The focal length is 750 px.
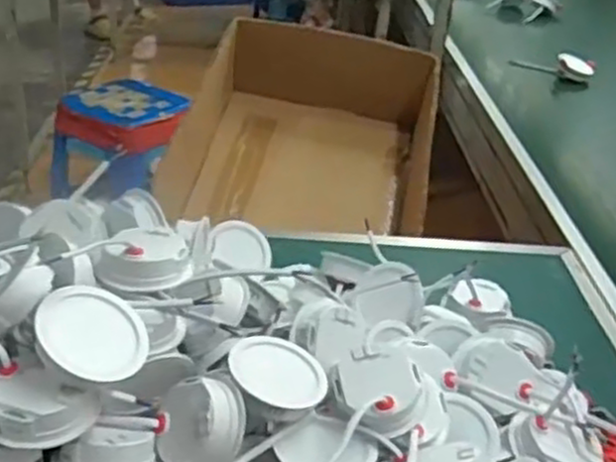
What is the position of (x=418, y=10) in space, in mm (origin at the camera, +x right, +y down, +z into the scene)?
(319, -641, 2213)

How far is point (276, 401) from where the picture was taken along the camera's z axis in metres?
0.515

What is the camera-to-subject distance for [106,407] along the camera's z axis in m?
0.506

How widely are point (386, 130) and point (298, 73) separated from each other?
18.9cm

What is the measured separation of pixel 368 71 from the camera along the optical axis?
1.354m

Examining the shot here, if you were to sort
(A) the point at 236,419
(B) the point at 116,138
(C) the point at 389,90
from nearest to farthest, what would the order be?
(A) the point at 236,419 → (C) the point at 389,90 → (B) the point at 116,138

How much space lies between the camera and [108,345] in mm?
472

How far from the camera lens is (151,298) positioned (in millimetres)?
524

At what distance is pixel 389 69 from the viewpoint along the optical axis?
134.3 cm

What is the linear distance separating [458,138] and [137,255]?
1.152 m

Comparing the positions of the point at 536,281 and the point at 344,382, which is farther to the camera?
the point at 536,281

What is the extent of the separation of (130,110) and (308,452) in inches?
61.28

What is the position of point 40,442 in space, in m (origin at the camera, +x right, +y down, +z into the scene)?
(-0.162, 0.128, 0.448)

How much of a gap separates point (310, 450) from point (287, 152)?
83.5cm

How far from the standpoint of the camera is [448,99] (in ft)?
5.394

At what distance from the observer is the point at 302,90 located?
54.19 inches

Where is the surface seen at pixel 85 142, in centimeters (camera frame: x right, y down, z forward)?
(-56.3, -22.5, 188.8)

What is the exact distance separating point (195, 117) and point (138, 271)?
68.8 cm

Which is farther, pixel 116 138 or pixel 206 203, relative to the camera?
pixel 116 138

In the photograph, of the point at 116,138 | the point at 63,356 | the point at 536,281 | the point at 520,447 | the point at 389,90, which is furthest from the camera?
the point at 116,138

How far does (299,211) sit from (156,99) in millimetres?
938

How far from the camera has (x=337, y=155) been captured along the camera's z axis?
1320 mm

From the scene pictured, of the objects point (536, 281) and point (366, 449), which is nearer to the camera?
point (366, 449)
